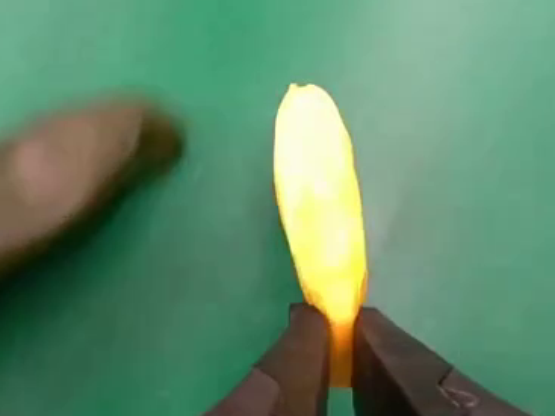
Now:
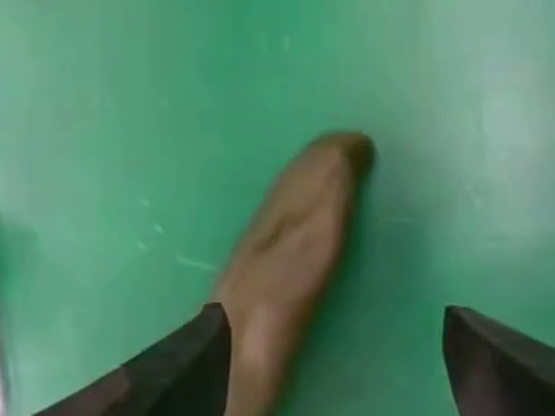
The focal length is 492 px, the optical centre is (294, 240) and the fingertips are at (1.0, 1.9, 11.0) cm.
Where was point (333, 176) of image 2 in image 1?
[119, 144]
